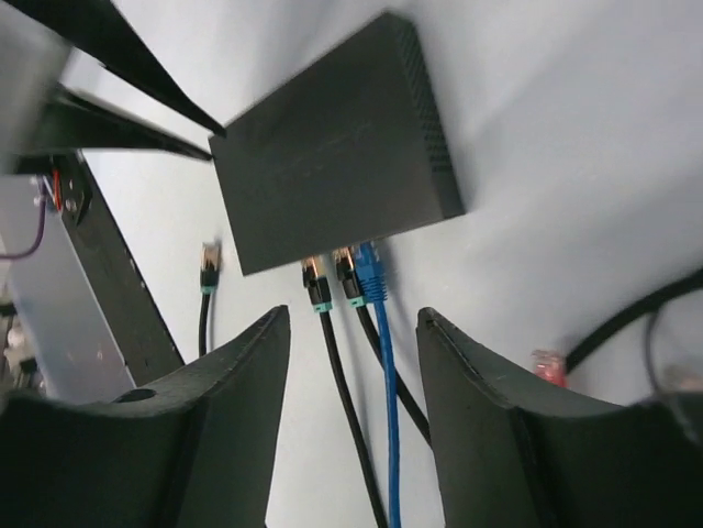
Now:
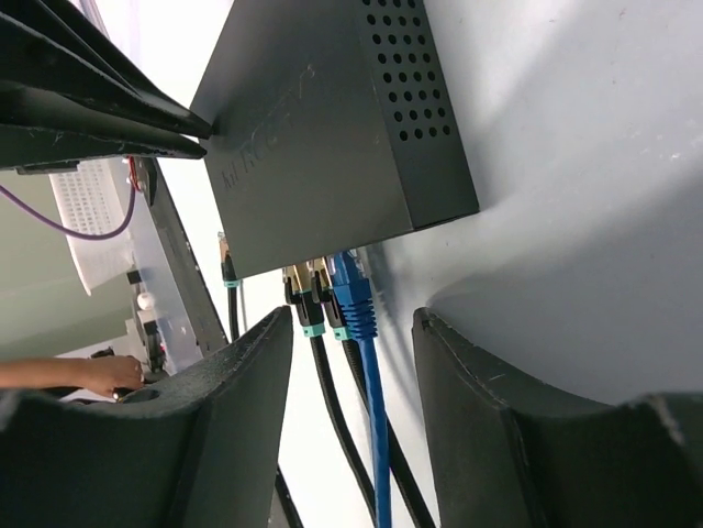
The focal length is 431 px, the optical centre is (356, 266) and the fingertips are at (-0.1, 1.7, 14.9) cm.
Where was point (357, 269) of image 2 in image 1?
[374, 255]
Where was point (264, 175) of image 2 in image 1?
[301, 190]
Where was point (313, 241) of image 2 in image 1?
[344, 235]
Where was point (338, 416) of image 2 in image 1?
[342, 378]
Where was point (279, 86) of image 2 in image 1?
[332, 128]
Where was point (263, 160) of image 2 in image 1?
[302, 181]
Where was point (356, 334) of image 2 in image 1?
[373, 298]
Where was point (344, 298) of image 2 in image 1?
[365, 274]
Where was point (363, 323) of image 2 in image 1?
[380, 291]
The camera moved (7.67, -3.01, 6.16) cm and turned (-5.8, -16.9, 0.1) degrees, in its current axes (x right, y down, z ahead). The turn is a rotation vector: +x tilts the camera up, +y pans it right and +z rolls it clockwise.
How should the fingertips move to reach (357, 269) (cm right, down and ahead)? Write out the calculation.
Match in image 1: (374, 255)
Lens distortion: small
Without the rotation = (374, 255) rotated by (5.8, 16.9, -0.1) degrees = (508, 209)
Shift in x = 508 - 357 = 151 px
Pixels from centre = 508 - 356 = 152 px
Depth = (focal length × move right - pixels from centre × move ahead) / shift = (431 × 7.67 - 152 × 6.16) / 151 = (3305.77 - 936.32) / 151 = 2369.45 / 151 = 15.7 cm
Right of the camera = (x - centre x) × depth / focal length = (357 - 356) × 15.7 / 431 = 0.0 cm
Down from the camera = (y - centre y) × depth / focal length = (269 - 266) × 15.7 / 431 = 0.1 cm
Offset = (right, down, depth) - fingertips = (0.0, 0.1, 15.7) - (-0.1, 1.7, 14.9) = (0.1, -1.6, 0.8) cm
Between the fingers? no
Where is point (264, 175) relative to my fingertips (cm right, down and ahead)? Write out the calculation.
Match in image 1: (301, 190)
Lens distortion: small
Without the rotation = (301, 190) rotated by (5.8, 16.9, -0.1) degrees = (429, 143)
Shift in x = 429 - 264 = 165 px
Pixels from centre = 429 - 356 = 73 px
Depth = (focal length × move right - pixels from centre × move ahead) / shift = (431 × 7.67 - 73 × 6.16) / 165 = (3305.77 - 449.68) / 165 = 2856.09 / 165 = 17.3 cm
Right of the camera = (x - centre x) × depth / focal length = (264 - 356) × 17.3 / 431 = -3.7 cm
Down from the camera = (y - centre y) × depth / focal length = (175 - 266) × 17.3 / 431 = -3.7 cm
Offset = (right, down, depth) - fingertips = (-3.7, -3.7, 17.3) - (-0.1, 1.7, 14.9) = (-3.6, -5.4, 2.4) cm
Between the fingers? no
